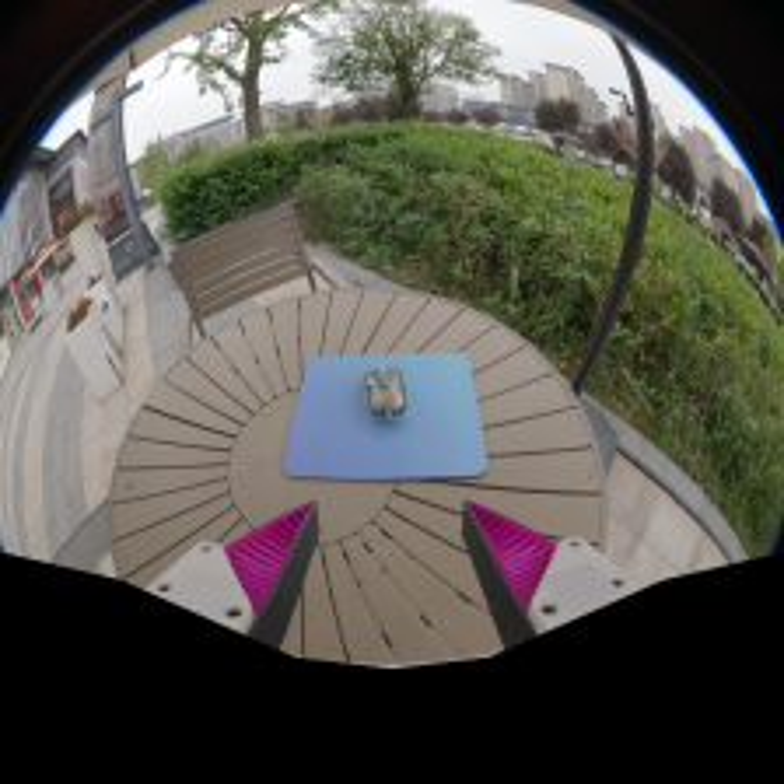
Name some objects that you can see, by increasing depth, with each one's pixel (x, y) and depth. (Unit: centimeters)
1. blue mat: [439, 435], 39.8 cm
2. small metallic toy car: [383, 386], 41.7 cm
3. brown slatted chair: [246, 257], 91.9 cm

